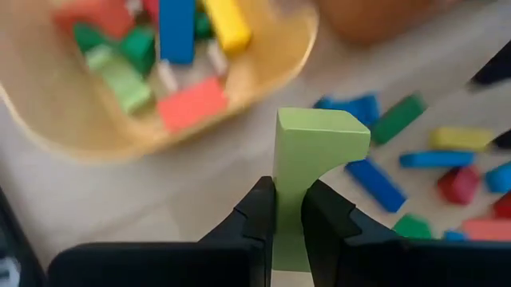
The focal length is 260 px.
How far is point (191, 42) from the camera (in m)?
0.23
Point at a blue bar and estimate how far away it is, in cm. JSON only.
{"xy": [364, 171], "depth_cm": 27.6}
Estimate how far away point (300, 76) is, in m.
0.29
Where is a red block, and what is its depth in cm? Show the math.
Position in the image: (458, 182)
Opposite edges: (437, 185), (477, 185)
Size in the image = 477 - 437 = 40 px
Real size ≈ 4.6 cm
Distance = focal length × real size / size in the image = 260 × 4.6 / 40 = 29.9 cm
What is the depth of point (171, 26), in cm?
23.0
